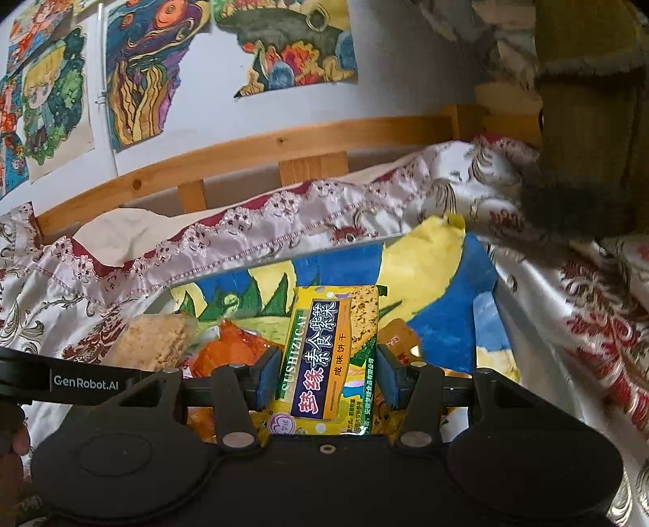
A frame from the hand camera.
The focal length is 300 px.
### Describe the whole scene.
A black gripper reaches toward a bed covered in shiny white fabric with red and silver patterns. Between its jaws is a yellow packet with Chinese characters, with other wrapped items and a blue and yellow painted sheet around it. Behind the bed's wooden frame, colorful artwork hangs on a pale wall.

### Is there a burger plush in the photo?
No, there isn't.

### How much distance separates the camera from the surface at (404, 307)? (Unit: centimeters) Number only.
25.6

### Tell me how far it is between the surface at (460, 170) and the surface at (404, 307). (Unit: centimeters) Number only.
18.7

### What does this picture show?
A black gripper is positioned around a yellow snack packet that sits among other packaged items on a bed with patterned fabric.

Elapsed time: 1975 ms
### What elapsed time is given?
1975 ms

